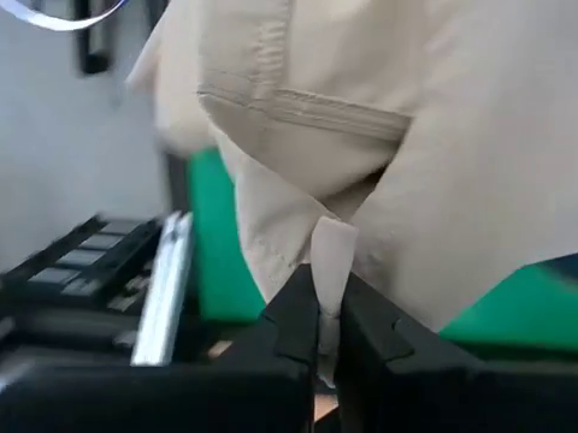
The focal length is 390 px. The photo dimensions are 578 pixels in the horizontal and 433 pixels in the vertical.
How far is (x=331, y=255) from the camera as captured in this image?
0.301 feet

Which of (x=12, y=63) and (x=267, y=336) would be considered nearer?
(x=267, y=336)

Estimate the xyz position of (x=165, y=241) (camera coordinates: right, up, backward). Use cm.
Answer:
(-10.9, -2.2, -34.4)

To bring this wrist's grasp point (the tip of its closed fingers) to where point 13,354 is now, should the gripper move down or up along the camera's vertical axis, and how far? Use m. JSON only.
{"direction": "down", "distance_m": 0.142}

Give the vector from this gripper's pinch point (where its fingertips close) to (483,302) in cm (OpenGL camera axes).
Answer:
(16.0, -5.6, -23.3)

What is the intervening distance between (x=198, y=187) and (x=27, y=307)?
0.262 metres

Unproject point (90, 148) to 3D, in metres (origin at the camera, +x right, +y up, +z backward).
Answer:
(-0.684, 0.235, -1.342)

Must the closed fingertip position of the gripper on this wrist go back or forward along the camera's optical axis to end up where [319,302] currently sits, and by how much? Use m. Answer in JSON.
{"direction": "back", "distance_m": 0.027}

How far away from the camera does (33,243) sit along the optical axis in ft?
4.963

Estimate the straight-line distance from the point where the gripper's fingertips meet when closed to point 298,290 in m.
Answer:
0.027

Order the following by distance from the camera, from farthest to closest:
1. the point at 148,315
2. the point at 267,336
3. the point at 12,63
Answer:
the point at 12,63 → the point at 148,315 → the point at 267,336

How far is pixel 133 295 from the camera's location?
460 millimetres

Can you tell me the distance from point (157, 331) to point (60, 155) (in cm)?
129.9

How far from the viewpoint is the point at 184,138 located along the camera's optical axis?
0.313m

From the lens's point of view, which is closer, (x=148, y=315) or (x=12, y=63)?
(x=148, y=315)

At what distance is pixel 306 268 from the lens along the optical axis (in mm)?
96

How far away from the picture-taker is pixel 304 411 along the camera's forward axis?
3.7 centimetres

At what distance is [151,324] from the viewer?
31.8 centimetres

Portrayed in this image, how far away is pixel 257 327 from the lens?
6.8cm

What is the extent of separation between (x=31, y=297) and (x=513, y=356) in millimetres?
493

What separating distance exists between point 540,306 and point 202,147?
31.5cm

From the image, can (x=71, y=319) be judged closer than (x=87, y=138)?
Yes

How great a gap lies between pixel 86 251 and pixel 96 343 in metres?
0.130

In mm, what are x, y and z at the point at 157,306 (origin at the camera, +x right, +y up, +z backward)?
(-109, -74, -322)

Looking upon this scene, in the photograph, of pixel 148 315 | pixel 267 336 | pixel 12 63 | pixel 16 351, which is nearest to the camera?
pixel 267 336

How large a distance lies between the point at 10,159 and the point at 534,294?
1633 millimetres

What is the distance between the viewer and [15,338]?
441 millimetres
